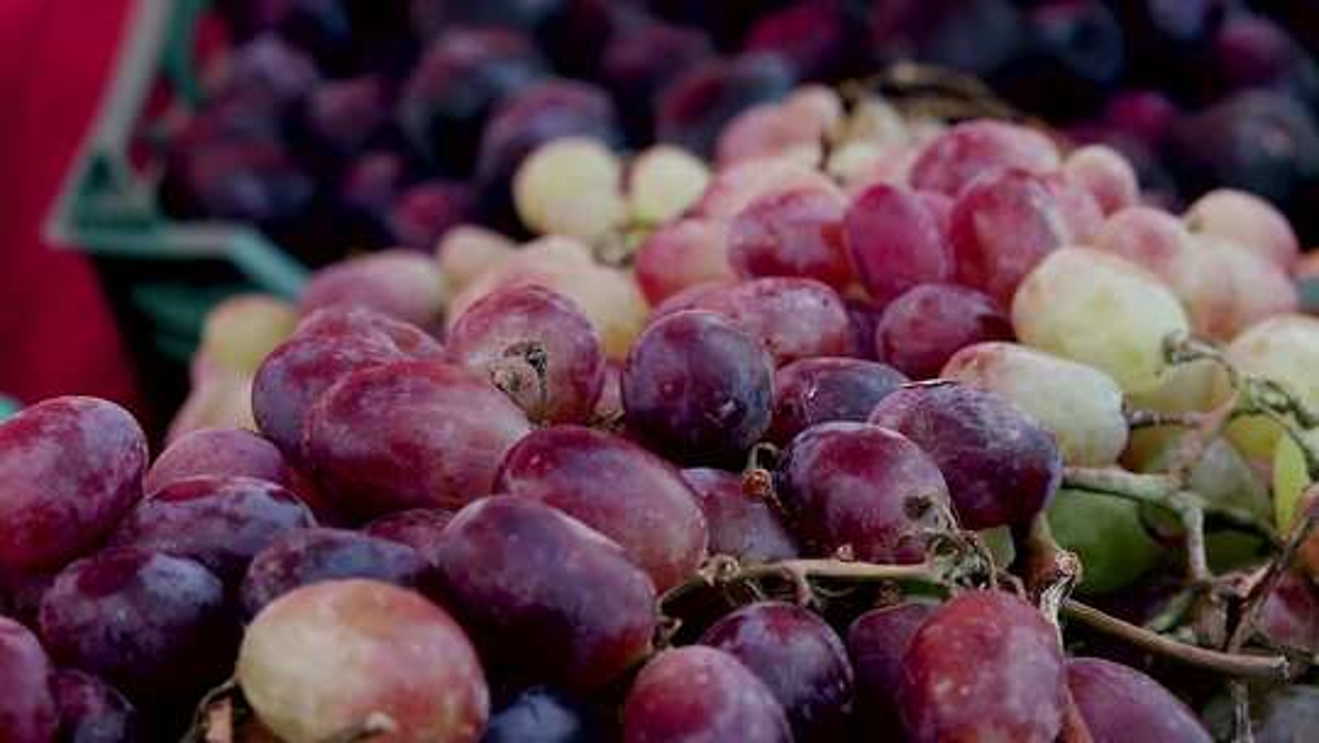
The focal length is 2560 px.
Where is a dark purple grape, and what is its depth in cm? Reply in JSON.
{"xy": [545, 592], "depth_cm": 26.1}
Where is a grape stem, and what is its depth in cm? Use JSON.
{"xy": [1180, 648], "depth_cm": 30.1}
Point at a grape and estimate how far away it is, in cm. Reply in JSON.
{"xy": [406, 436], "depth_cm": 29.0}
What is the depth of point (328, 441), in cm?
29.3
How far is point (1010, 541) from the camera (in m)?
0.322
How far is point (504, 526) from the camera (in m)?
0.263
